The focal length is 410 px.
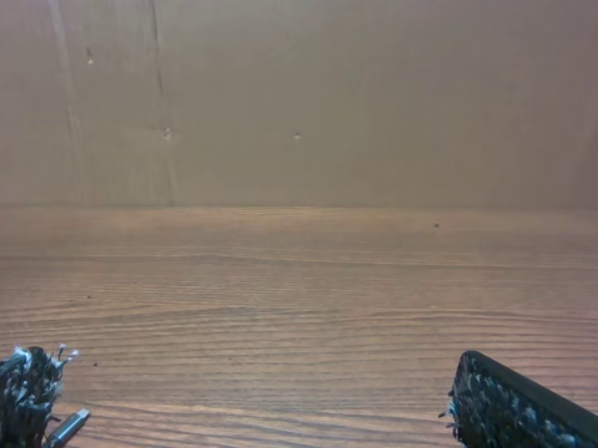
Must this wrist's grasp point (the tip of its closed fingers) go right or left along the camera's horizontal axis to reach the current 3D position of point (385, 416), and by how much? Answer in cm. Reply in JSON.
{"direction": "right", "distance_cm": 7.1}

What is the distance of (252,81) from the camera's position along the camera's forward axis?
1.824 ft

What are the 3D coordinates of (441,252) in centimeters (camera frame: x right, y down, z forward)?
(17.5, 3.5, 51.9)

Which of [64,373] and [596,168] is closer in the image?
[64,373]

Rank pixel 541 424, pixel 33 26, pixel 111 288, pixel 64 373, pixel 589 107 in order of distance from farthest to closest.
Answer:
1. pixel 589 107
2. pixel 33 26
3. pixel 111 288
4. pixel 64 373
5. pixel 541 424

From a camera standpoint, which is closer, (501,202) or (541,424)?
(541,424)

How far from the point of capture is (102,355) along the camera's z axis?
1.108ft

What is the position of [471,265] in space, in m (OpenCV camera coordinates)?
(0.199, 0.048, 0.490)

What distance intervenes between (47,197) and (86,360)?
0.398 meters

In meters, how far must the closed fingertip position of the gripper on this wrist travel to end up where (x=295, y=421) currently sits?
0.224

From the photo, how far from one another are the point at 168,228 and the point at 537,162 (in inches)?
21.25

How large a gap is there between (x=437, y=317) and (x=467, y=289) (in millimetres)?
68

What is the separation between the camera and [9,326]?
1.190 feet

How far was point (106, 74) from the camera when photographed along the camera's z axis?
54.4 centimetres

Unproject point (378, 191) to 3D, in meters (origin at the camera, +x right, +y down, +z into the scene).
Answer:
(0.119, -0.050, 0.631)

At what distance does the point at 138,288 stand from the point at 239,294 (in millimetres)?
113

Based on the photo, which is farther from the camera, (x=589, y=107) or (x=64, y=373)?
(x=589, y=107)

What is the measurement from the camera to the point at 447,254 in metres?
0.513

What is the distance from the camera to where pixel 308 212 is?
616mm

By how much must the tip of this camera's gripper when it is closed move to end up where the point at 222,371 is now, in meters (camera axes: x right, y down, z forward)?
(-0.054, 0.087, 0.234)

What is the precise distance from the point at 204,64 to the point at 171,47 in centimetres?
5.0

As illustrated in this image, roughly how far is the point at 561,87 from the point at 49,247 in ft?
2.344

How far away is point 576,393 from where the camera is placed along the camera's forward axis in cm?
32.6

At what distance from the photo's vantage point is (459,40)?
0.543 meters

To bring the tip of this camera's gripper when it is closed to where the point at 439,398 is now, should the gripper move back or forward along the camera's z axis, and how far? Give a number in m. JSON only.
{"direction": "forward", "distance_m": 0.221}

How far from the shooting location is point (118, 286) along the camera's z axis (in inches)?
16.83

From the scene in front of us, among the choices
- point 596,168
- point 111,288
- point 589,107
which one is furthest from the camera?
point 596,168
